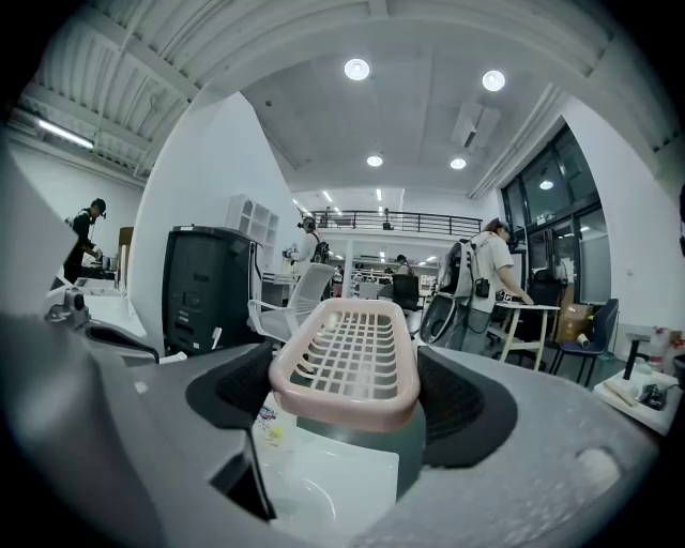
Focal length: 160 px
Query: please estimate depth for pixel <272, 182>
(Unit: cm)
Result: 285.4 cm.
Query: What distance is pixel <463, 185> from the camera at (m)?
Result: 4.989 m.
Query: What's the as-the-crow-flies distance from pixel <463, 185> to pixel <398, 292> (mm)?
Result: 5753 mm.
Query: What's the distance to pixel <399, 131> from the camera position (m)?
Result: 3.830 m.
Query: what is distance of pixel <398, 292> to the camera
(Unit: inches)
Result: 104.1 in.
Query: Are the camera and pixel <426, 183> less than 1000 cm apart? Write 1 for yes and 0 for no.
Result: 1
